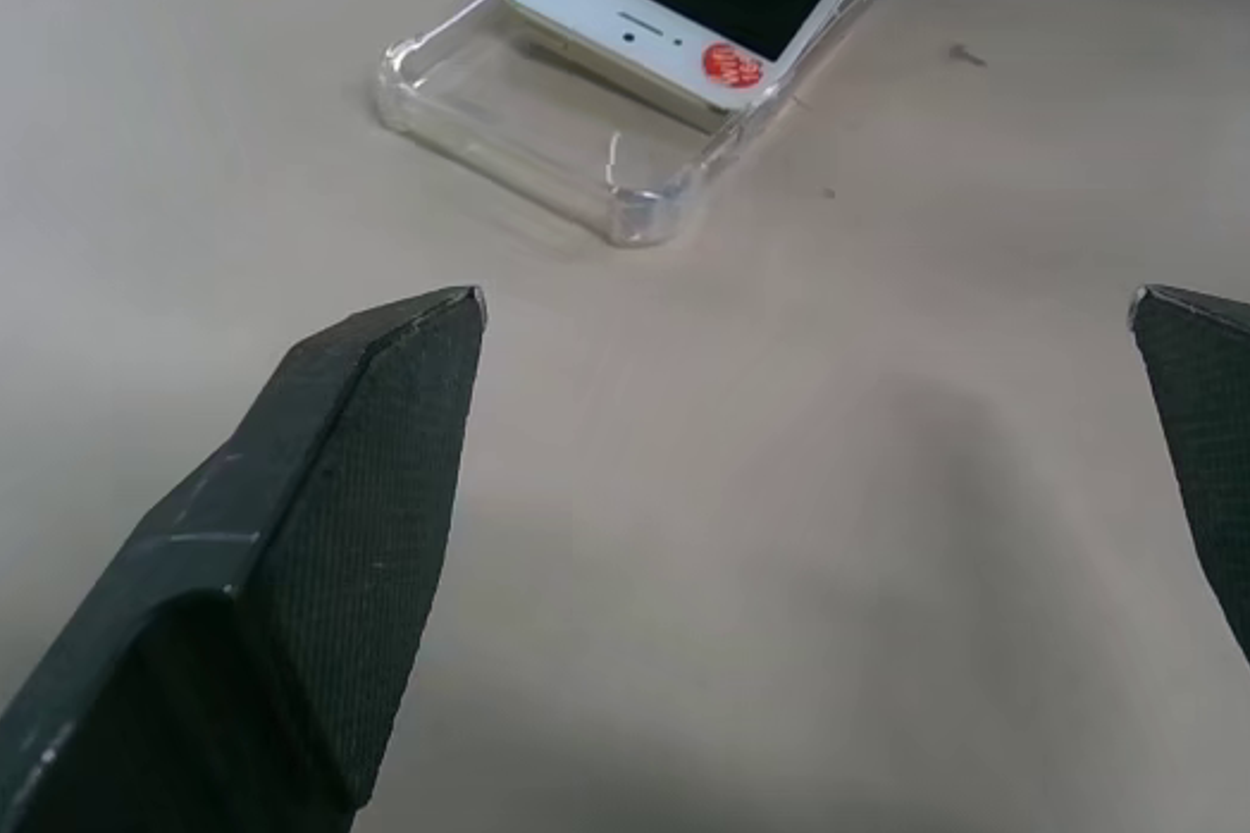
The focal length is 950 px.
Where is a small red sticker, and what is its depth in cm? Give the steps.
Position in the image: (728, 65)
Edge pixels: (704, 54), (759, 82)
Size in pixels = sqrt((759 - 704)**2 + (82 - 54)**2) = 62 px
Physical size ~ 1.1 cm
Distance from the camera = focal length * physical size / size in pixels = 950 * 1.1 / 62 = 16.9 cm
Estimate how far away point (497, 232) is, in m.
0.142
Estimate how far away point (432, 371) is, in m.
0.087
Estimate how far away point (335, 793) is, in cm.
6.7
